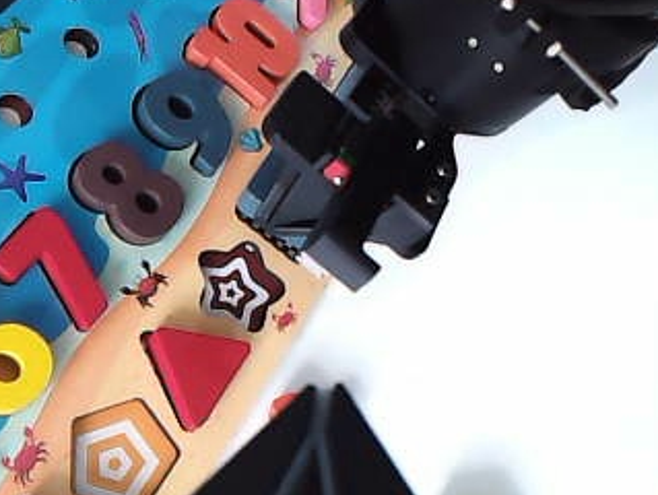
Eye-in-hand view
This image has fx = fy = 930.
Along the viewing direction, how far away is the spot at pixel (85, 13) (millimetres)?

389 mm

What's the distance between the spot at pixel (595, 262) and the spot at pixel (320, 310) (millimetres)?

139 mm

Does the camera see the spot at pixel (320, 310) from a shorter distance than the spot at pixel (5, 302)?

Nope

